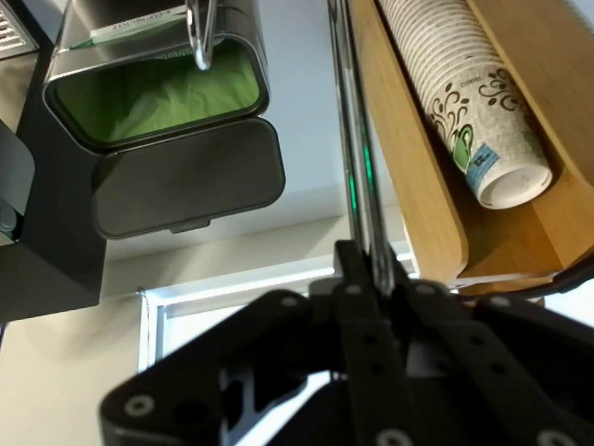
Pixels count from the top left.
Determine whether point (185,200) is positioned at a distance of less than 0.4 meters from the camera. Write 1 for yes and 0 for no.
0

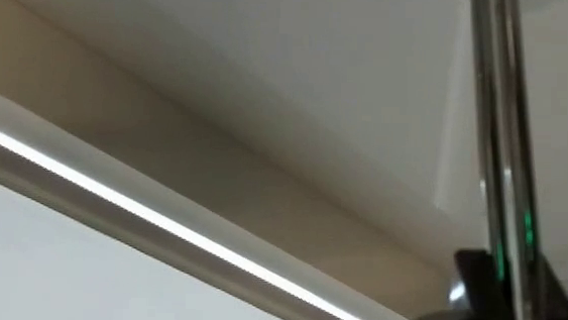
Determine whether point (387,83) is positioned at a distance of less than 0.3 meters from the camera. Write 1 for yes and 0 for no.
0

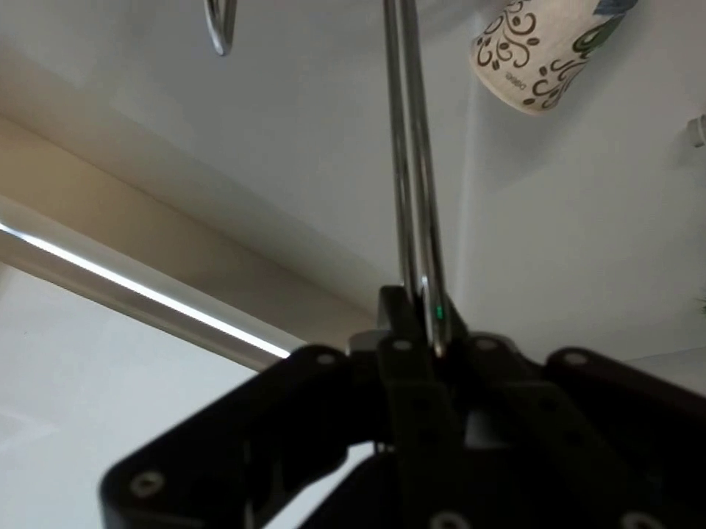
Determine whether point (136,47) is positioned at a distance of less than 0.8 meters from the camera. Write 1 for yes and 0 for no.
1

